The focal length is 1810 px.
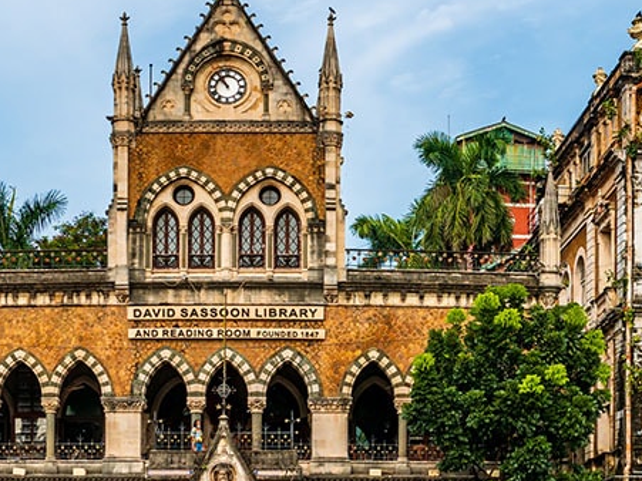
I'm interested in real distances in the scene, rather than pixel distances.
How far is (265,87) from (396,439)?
10.9m

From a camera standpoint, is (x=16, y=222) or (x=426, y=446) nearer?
(x=426, y=446)

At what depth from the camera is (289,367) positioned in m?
51.6

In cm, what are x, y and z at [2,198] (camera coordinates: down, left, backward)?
(-149, 1128, -6370)

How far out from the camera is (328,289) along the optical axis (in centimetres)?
5092

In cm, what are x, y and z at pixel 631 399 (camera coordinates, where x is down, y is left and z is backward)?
(425, -829, -4885)

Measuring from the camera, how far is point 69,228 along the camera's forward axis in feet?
218

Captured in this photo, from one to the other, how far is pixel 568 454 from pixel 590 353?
147 inches

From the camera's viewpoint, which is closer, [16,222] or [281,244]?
[281,244]

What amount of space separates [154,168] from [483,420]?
492 inches

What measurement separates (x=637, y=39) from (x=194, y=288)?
14125 mm

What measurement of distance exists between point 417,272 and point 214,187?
20.5ft

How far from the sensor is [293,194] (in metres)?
51.7

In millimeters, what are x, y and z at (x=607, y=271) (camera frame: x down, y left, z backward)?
(885, -8248, -52687)

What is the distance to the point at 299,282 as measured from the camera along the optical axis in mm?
50953

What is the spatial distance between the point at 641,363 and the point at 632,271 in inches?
99.0

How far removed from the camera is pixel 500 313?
46294mm

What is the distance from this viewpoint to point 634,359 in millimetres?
49176

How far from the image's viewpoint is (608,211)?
52.3 m

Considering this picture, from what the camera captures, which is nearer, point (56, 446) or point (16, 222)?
point (56, 446)

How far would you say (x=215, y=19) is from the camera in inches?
2057
